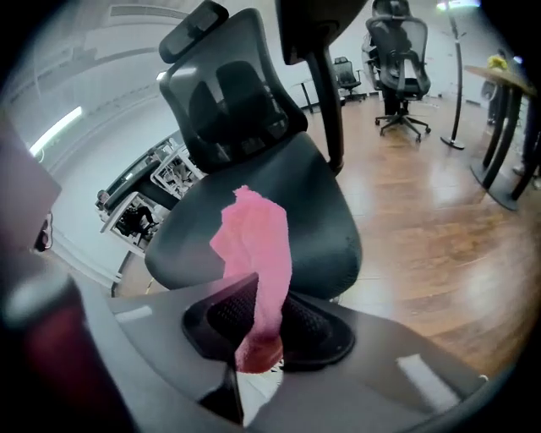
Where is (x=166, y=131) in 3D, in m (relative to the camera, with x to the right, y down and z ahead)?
(-2.854, -2.198, 2.486)

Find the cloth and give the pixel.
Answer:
(254, 240)

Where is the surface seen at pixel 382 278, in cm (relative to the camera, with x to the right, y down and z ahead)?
(45.6, 27.2, 39.2)

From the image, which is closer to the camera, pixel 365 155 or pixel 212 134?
pixel 212 134

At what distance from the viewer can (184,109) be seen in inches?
13.46

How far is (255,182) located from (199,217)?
0.124 m

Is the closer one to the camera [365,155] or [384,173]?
[384,173]

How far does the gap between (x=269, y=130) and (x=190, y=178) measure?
3.015 metres

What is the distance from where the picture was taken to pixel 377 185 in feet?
2.117

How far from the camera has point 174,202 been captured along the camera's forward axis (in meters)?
0.398

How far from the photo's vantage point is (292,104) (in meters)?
0.297

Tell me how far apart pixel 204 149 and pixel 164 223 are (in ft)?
1.006

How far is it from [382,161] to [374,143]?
325 mm

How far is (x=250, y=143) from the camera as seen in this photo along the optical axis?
0.400 metres

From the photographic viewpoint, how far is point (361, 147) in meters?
0.928

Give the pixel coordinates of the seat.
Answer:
(304, 203)

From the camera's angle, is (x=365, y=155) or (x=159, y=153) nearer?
(x=365, y=155)

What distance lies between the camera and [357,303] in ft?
1.281

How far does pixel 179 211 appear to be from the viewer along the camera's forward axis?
333 mm
